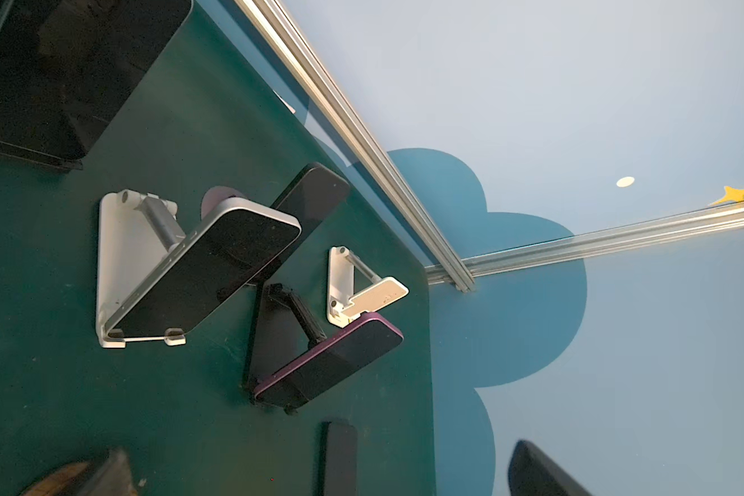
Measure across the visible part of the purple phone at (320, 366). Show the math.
True span ≈ 14.8 cm
Edge pixels: (264, 402), (390, 323)
Span in the image = sqrt((390 - 264)^2 + (402 - 323)^2) = 149 px
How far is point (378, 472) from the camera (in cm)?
54.9
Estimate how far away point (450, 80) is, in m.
0.508
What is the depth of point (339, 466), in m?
0.468
